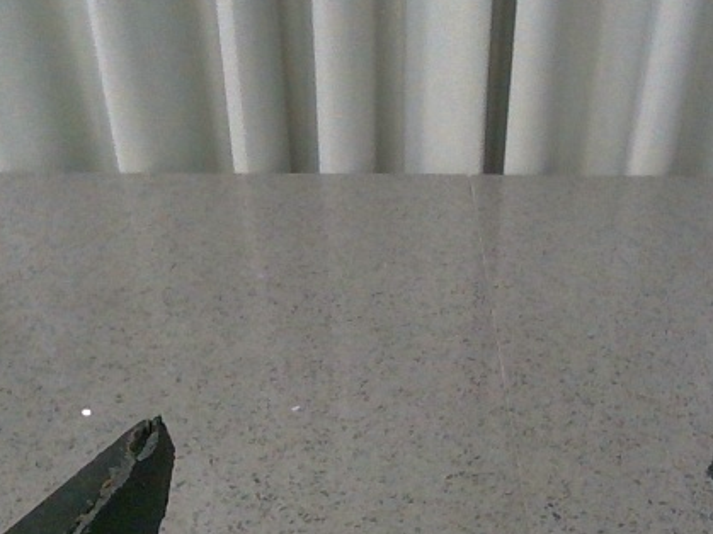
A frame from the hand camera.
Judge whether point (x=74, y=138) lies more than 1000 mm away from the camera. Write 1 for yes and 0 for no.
0

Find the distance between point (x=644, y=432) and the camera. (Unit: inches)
12.9 in

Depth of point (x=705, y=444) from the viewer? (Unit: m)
0.321 m

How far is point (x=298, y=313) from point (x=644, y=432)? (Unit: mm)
212 mm

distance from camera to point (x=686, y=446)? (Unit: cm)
32.0 cm

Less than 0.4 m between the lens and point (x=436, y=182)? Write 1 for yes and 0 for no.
0

